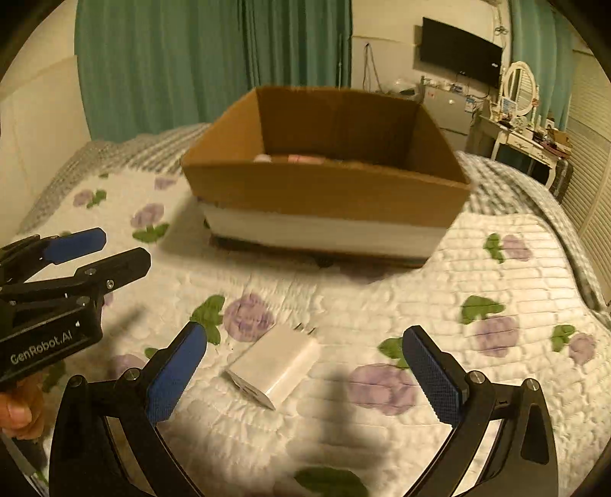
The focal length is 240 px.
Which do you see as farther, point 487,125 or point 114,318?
point 487,125

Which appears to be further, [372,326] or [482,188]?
[482,188]

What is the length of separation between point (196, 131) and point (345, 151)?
34.2cm

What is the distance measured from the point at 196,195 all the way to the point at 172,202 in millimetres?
121

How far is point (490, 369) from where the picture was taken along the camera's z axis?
123mm

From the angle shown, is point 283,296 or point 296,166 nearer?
point 296,166

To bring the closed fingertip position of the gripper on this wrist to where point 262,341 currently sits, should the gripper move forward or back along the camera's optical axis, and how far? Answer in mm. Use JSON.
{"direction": "forward", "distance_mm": 22}

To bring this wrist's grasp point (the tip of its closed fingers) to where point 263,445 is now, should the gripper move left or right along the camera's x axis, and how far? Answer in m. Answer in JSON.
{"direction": "left", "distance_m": 0.024}

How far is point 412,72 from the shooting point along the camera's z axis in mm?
1281

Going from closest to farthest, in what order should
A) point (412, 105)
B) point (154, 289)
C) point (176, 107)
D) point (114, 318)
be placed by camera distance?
1. point (114, 318)
2. point (154, 289)
3. point (412, 105)
4. point (176, 107)

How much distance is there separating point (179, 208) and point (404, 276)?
25.6 cm

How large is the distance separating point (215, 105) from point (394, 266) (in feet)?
5.668

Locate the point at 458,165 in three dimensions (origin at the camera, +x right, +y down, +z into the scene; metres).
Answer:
(0.117, -0.069, 0.142)

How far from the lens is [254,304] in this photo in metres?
0.188

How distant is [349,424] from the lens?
0.375ft

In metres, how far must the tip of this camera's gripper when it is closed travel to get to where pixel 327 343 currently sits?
0.043

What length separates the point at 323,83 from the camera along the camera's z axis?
1602 millimetres

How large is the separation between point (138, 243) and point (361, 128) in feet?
1.007

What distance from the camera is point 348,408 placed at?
0.123 metres

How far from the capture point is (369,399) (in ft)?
0.419

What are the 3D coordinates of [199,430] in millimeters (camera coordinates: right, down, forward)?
(-61, 101, 99)

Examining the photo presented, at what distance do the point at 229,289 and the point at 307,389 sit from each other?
0.352ft

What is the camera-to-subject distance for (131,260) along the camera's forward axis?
4.44 inches

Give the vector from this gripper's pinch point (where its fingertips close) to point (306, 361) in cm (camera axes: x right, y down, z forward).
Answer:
(0.0, 3.1, 1.3)

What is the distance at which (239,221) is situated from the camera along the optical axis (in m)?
0.185

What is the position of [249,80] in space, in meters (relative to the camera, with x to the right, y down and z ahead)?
(-0.490, -1.549, 1.610)

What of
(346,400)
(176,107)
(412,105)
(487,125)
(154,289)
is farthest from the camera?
(487,125)
